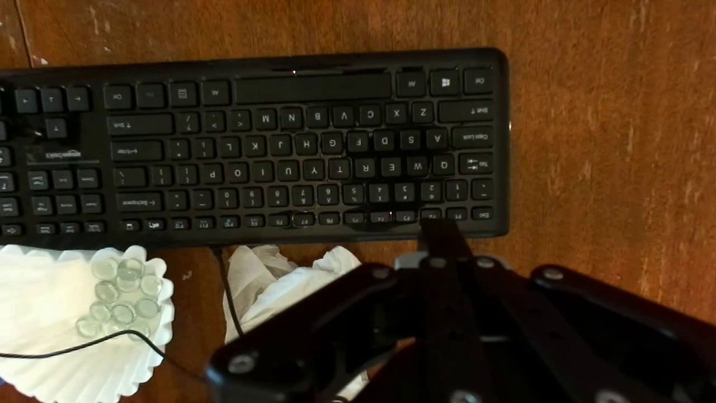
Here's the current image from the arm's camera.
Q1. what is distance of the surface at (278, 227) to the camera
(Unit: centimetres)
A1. The depth is 30.9 cm.

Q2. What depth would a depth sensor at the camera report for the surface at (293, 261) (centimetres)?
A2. Roughly 33.4 cm from the viewpoint.

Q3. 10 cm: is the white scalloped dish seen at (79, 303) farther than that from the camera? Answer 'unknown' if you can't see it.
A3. Yes.

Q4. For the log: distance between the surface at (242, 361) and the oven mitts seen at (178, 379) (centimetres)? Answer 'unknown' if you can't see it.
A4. unknown

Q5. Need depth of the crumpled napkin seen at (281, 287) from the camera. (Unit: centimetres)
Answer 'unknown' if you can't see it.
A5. It's roughly 32.1 cm from the lens.

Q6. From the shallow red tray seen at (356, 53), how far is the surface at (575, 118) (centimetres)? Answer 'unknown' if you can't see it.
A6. unknown

